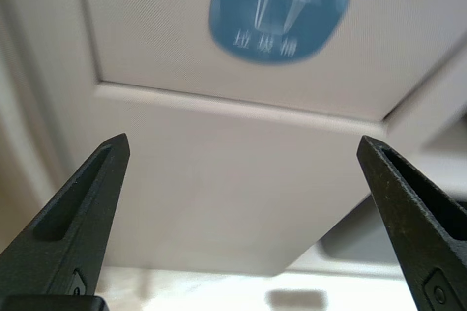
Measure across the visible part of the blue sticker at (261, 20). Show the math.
Physical size: about 10.0 cm
Endpoints: (209, 20), (339, 20)
Apparent size = 339 - 209 = 130 px
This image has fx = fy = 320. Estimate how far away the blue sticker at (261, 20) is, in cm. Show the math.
Depth = focal length * physical size / apparent size = 320 * 10.0 / 130 = 24.6 cm
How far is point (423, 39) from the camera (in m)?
0.254
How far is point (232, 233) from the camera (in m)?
0.572
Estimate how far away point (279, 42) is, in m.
0.264
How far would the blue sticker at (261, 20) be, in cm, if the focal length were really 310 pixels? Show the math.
Depth = focal length * physical size / apparent size = 310 * 10.0 / 130 = 23.8 cm
